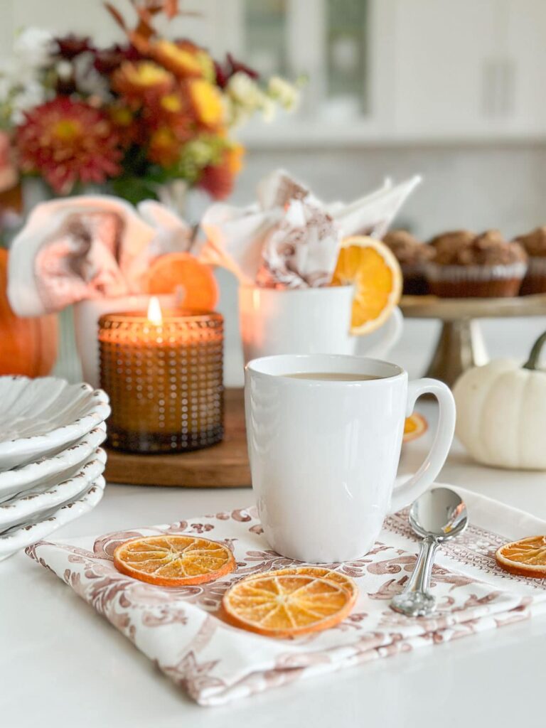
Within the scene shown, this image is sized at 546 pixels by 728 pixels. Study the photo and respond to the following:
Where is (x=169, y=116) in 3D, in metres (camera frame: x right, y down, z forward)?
(-0.16, -0.37, 1.29)

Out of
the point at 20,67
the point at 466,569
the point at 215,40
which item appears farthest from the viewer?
the point at 215,40

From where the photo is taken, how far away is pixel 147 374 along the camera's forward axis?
881 millimetres

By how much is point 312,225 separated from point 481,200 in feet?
12.0

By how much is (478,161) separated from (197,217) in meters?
1.53

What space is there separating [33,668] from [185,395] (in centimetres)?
42

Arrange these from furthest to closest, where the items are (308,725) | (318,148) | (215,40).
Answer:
(318,148)
(215,40)
(308,725)

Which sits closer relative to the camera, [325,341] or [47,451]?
[47,451]

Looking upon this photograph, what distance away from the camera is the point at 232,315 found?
2.42m

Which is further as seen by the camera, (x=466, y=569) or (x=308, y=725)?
(x=466, y=569)

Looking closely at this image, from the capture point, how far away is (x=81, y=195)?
1.34 meters

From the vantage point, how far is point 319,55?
3.48m

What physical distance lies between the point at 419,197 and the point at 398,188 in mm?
3378

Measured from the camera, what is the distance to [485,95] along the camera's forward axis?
3.70 metres

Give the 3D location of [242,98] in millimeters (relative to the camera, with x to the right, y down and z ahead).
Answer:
(-52, -450, 1454)

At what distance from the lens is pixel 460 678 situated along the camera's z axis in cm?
48

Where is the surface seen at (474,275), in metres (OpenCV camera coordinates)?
(0.34, -0.15, 1.46)

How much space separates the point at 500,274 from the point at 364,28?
237 cm

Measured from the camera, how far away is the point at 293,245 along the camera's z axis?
89cm

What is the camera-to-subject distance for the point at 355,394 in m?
0.60

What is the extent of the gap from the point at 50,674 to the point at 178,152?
99 cm

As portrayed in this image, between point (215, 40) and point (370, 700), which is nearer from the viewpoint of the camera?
point (370, 700)

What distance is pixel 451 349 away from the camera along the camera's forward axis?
1.32 meters
